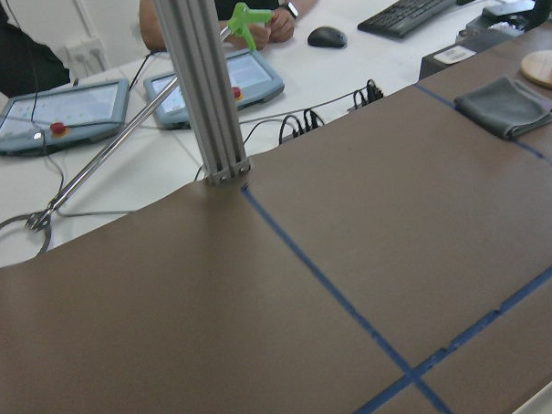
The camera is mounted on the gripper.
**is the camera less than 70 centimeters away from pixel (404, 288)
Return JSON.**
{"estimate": true}

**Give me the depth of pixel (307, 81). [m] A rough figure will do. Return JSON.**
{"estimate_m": 1.03}

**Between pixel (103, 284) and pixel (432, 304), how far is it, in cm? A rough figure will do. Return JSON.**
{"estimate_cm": 40}

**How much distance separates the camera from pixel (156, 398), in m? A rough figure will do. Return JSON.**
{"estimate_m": 0.43}

